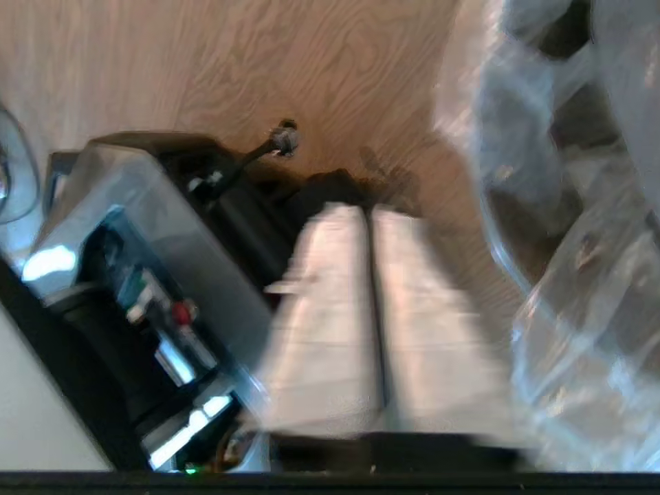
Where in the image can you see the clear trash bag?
(628, 240)

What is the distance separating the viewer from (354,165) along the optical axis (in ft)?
1.883

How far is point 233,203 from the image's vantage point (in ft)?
1.362

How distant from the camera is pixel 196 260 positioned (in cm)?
41.1

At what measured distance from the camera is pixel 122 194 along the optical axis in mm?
447

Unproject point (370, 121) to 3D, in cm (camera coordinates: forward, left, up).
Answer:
(54.2, -4.8, 15.3)

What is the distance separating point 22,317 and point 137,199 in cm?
14.5

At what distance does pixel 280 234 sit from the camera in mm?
424

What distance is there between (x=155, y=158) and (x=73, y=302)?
160 millimetres

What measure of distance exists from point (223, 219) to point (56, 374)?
18.2 centimetres

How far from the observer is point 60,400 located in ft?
1.086

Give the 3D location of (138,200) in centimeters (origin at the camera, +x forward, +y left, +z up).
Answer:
(43.4, 18.8, 4.6)

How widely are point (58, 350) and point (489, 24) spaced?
381 mm

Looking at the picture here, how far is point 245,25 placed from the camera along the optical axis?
0.596m

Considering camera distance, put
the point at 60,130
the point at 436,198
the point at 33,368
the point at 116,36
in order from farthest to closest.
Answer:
the point at 60,130
the point at 116,36
the point at 436,198
the point at 33,368

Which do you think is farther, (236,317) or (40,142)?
(40,142)

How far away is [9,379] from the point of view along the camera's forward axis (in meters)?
0.312

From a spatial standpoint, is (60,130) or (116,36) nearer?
(116,36)
